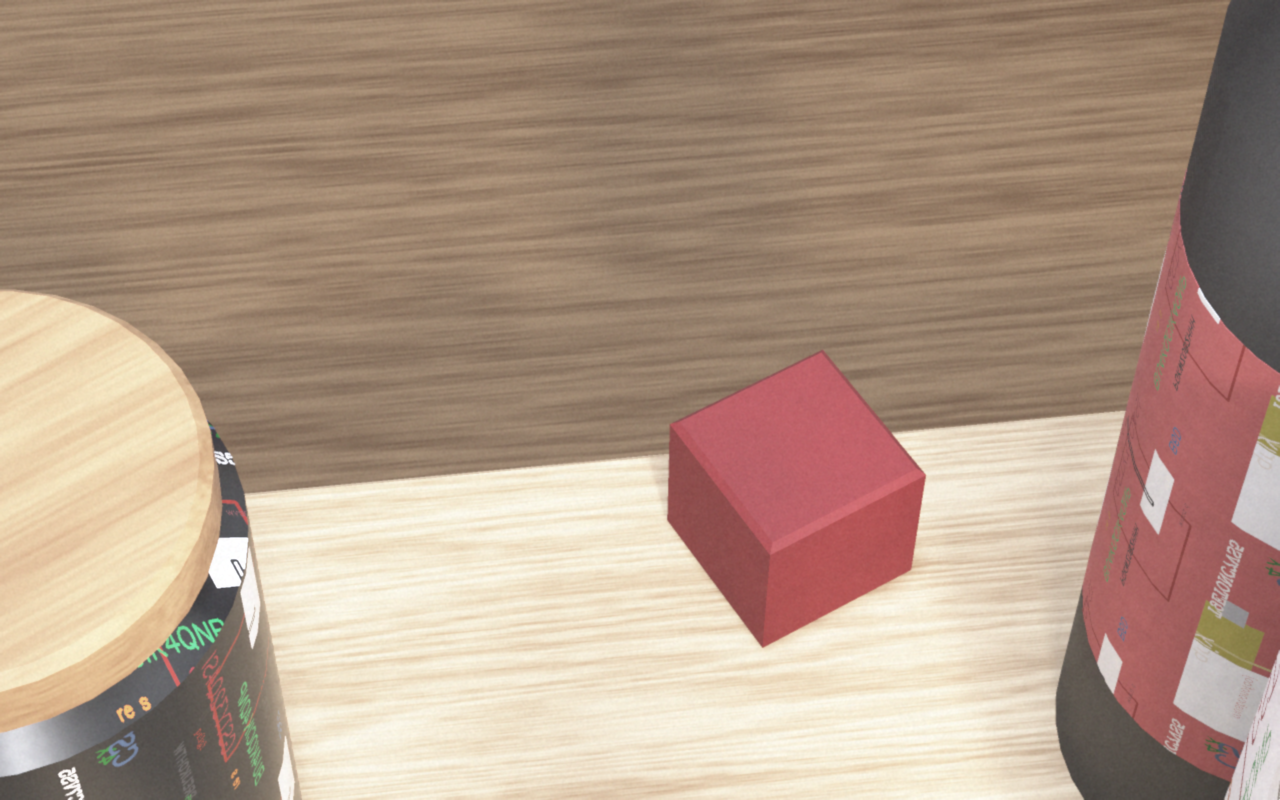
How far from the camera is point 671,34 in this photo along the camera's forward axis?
5.208 ft

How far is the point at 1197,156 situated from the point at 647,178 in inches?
43.91

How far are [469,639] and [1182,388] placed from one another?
17.9 cm

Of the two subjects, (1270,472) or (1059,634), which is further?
(1059,634)

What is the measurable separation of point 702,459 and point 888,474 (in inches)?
1.45

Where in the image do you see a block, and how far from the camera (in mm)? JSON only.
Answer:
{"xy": [793, 497], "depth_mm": 529}

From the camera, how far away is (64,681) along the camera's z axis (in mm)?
404

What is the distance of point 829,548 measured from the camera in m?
0.534

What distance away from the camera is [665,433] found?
141.2cm

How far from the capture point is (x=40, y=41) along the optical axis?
1.580 meters

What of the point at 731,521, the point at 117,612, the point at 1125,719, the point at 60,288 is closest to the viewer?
the point at 117,612

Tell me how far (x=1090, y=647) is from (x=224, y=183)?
107.2 centimetres

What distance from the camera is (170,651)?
0.421 meters

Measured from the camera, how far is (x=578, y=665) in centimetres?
54.8

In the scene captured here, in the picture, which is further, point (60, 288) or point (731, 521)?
point (60, 288)

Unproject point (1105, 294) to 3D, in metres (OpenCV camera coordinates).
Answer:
(0.253, -0.057, 1.471)

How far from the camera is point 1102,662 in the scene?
499 mm

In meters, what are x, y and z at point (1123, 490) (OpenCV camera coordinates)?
(0.084, 0.016, 0.470)
